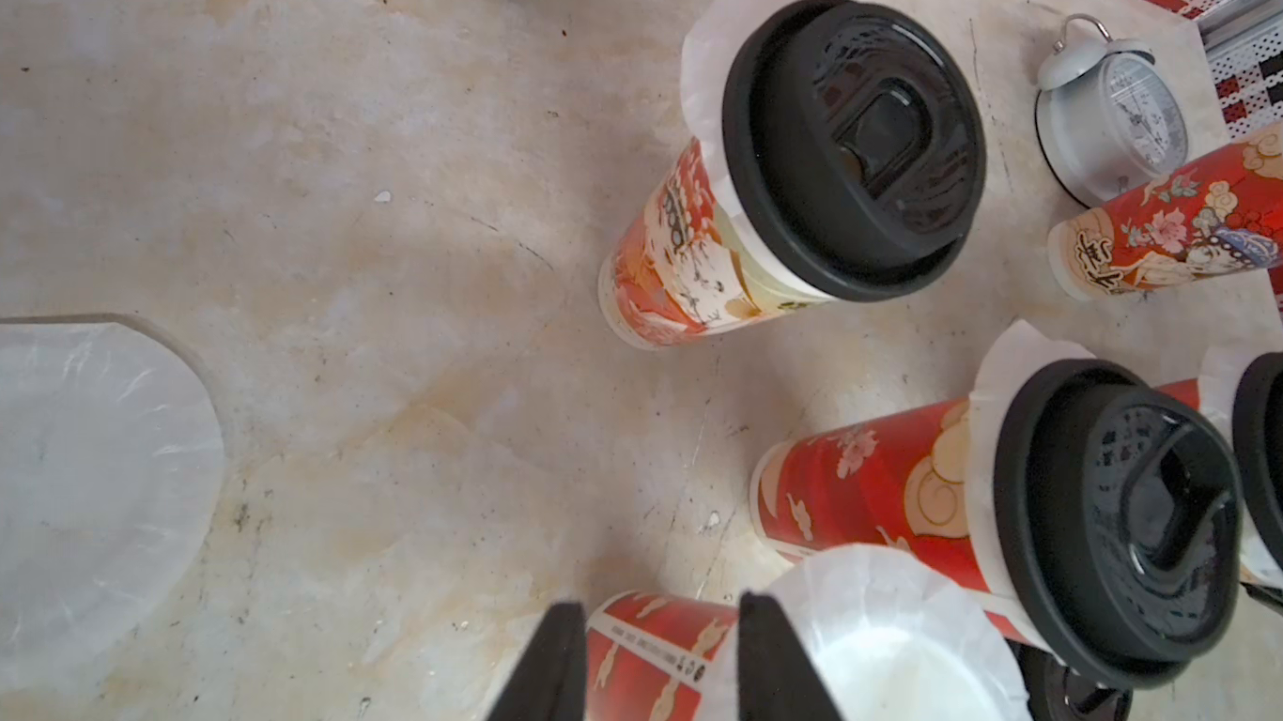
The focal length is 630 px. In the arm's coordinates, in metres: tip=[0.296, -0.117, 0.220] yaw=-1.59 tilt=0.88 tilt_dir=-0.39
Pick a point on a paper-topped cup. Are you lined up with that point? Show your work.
Paper-topped cup: pixel (646, 690)
Where the gripper would land if lowered vertically: (466, 552)
Error right in the image ≈ 0.044 m
Error up in the image ≈ -0.033 m
Image right, in the arm's axes = (cos(yaw), sin(yaw)) = (cos(-1.59), sin(-1.59)) = (-0.019, -1.000)
Image up, in the arm's axes = (-sin(yaw), cos(yaw)) = (1.000, -0.019)
Move = error right × image right + error up × image up = 0.044 × (-0.019, -1.000) + (-0.033) × (1.000, -0.019) = (-0.034, -0.043) m
Target = tip + move = (0.296, -0.117) + (-0.034, -0.043) = (0.262, -0.160) m
Distance to move = √((-0.034)² + (-0.043)²) = 0.055 m
Lined up (within 0.02 m)? 0.055 ≥ 0.02, so no
